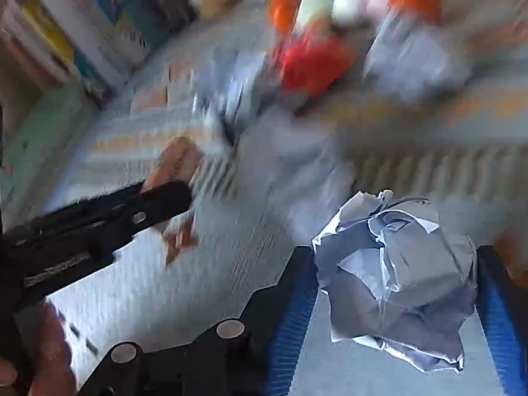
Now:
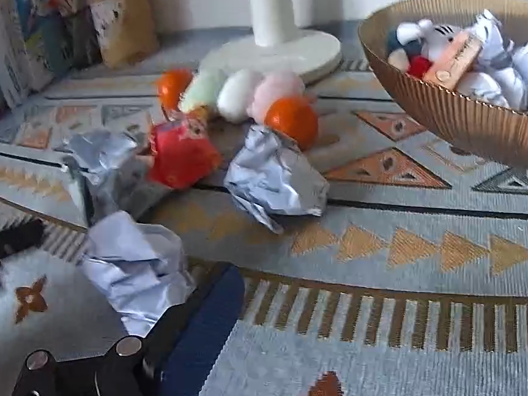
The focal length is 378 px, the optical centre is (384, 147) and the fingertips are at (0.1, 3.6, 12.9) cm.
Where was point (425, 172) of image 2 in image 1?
out of view
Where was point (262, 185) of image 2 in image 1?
[408, 60]
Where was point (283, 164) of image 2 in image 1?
[424, 38]
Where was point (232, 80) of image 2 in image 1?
out of view
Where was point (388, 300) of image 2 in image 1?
out of view
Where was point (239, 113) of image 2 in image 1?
[357, 16]
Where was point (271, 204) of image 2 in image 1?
[421, 76]
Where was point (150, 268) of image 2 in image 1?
[312, 160]
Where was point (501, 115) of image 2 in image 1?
out of view
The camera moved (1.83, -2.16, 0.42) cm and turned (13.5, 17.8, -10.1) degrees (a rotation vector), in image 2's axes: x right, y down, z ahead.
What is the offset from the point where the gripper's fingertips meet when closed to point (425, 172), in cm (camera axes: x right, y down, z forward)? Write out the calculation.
In image 1: out of view, so can't triangulate
Estimated depth: about 24.1 cm
Right of the camera = (x - centre x) * depth / focal length = (425 - 384) * 24.1 / 378 = 2.6 cm
Down from the camera = (y - centre y) * depth / focal length = (172 - 147) * 24.1 / 378 = 1.6 cm
Offset = (right, down, depth) - fingertips = (2.6, 1.6, 24.1) - (0.1, 3.6, 12.9) = (2.5, -2.0, 11.2) cm
If I closed now, would that point be between the fingertips? no
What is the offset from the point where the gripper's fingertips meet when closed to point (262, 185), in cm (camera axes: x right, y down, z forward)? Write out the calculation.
In image 1: (408, 60)
Lens distortion: too large to triangulate
Estimated depth: about 19.3 cm
Right of the camera: about -6.5 cm
Down from the camera: about 2.0 cm
Offset = (right, down, depth) - fingertips = (-6.5, 2.0, 19.3) - (0.1, 3.6, 12.9) = (-6.6, -1.6, 6.4) cm
If I closed now, would that point be between the fingertips? no
